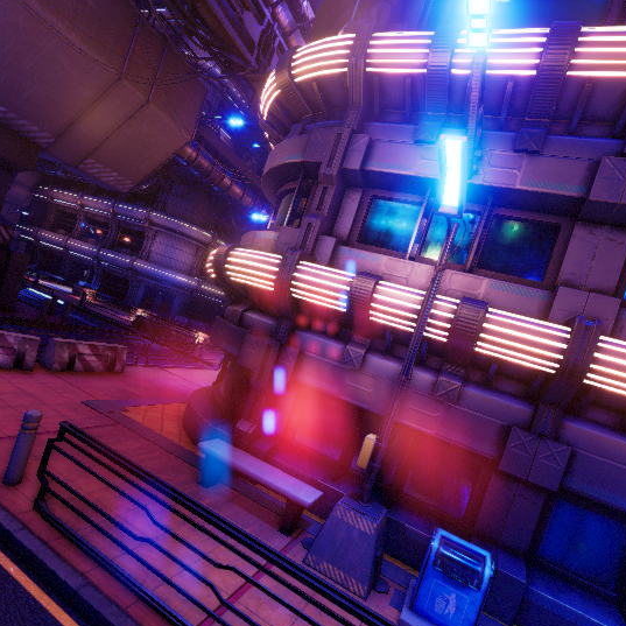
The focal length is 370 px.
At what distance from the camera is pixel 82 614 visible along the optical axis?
379 cm

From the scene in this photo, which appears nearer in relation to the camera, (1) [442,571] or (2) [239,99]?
(1) [442,571]

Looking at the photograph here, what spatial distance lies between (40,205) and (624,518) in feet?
175

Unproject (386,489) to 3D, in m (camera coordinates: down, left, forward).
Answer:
(3.54, -1.47, 7.26)

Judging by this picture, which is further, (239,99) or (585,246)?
(239,99)

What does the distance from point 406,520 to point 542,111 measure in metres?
7.76

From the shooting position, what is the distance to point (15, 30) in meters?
13.4

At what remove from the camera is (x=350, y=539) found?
18.0ft

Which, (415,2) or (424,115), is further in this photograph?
(415,2)

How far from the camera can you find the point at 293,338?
801 cm

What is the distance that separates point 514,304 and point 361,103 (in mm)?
5092

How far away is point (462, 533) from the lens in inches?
259

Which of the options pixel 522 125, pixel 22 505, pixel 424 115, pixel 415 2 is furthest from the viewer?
pixel 415 2

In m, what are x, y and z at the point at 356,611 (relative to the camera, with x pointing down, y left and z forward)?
(2.64, -0.38, 3.13)

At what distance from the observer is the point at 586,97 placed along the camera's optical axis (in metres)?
6.29

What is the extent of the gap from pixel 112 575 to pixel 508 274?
25.8ft

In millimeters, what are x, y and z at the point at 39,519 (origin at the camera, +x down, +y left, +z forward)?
(2712, 3584, 4757)

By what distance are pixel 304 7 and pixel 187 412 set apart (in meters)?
19.3

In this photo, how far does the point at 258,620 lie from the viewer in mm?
4213

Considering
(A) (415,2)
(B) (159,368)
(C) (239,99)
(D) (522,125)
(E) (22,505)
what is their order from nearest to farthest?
(E) (22,505) < (D) (522,125) < (A) (415,2) < (B) (159,368) < (C) (239,99)

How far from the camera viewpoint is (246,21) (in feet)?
54.7

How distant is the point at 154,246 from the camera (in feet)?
114

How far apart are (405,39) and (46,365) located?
39.6 feet
